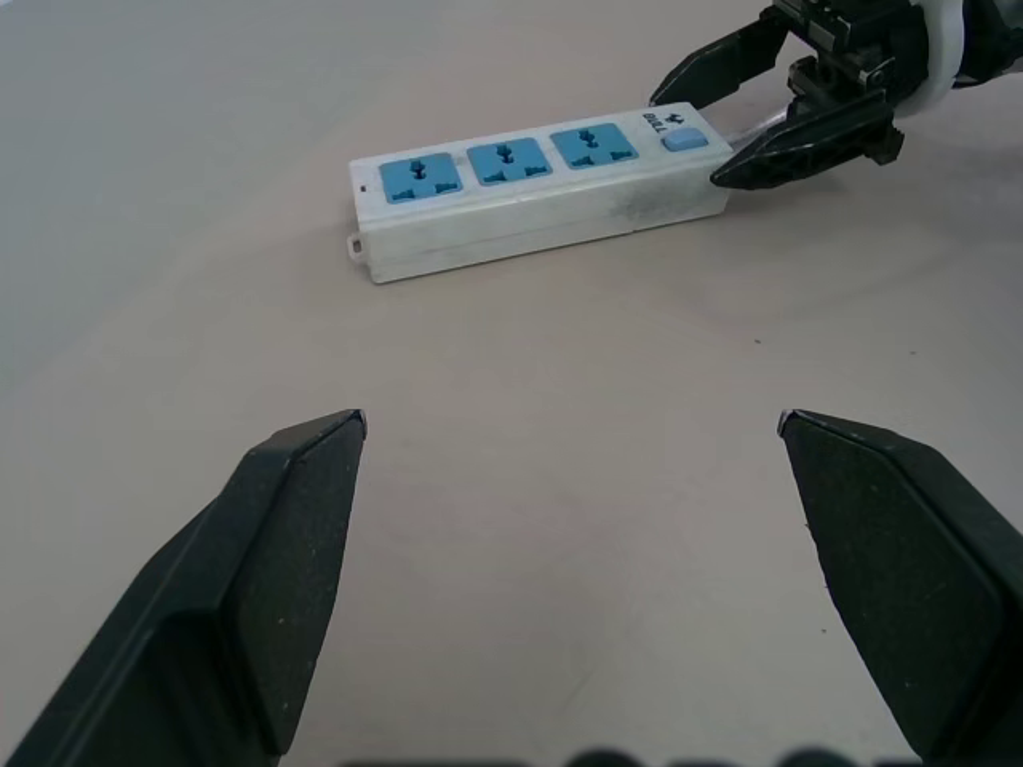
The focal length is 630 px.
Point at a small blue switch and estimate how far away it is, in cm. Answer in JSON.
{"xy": [683, 139], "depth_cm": 27.7}
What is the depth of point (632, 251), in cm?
28.7
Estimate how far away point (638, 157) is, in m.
0.28
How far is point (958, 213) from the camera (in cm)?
29.3
